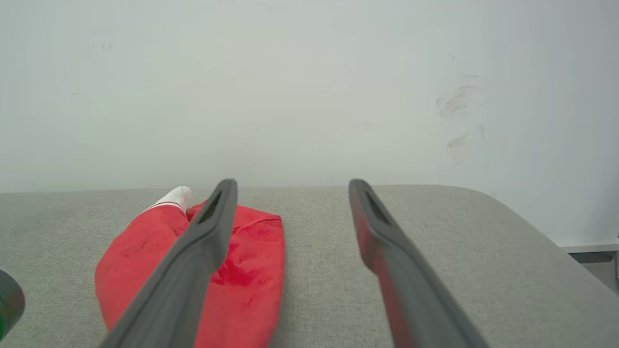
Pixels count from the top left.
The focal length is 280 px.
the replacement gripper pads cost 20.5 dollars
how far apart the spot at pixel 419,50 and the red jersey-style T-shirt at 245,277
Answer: approximately 54.3 cm
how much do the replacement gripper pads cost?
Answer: 20.5 dollars
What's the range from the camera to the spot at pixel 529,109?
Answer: approximately 62.6 cm
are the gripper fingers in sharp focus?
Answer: no, they look blurry
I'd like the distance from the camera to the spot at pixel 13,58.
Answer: approximately 53.1 cm
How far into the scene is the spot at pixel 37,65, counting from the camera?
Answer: approximately 54.0 cm
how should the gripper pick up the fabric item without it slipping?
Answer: pinch a raised fold of the cloth firmly and lift it slowly.
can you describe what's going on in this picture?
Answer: a gripper's two dark fingers reach out over a grey surface with a crumpled piece of red cloth on it. behind it is a plain pale wall with a few scuff marks, and part of a dark rounded object shows at the left edge.
